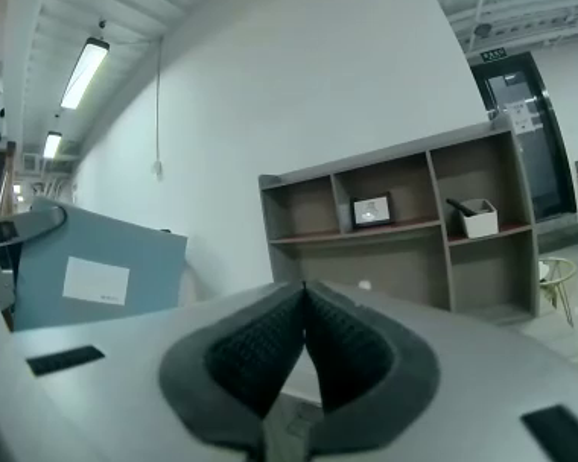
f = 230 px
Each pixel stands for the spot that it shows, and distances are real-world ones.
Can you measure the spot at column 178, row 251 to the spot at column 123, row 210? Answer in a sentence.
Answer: Measured point to point, the spot at column 178, row 251 and the spot at column 123, row 210 are 215.6 cm apart.
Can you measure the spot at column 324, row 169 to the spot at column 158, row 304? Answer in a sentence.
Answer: Measured point to point, the spot at column 324, row 169 and the spot at column 158, row 304 are 70.1 cm apart.
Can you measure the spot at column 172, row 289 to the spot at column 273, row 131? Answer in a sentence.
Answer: Measured point to point, the spot at column 172, row 289 and the spot at column 273, row 131 are 82.3 cm apart.
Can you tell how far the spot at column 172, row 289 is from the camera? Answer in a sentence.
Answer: Along the camera's viewing axis, the spot at column 172, row 289 is 38.8 cm out.
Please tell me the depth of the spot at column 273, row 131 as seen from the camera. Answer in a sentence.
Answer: The depth of the spot at column 273, row 131 is 98.0 cm.
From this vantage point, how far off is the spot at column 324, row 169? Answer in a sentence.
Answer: The camera is separated from the spot at column 324, row 169 by 85.4 cm.
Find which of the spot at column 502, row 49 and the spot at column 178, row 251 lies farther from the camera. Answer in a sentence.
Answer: From the camera's viewpoint, the farther of the spot at column 502, row 49 and the spot at column 178, row 251 is the spot at column 502, row 49.
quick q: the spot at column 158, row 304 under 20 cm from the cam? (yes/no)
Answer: no
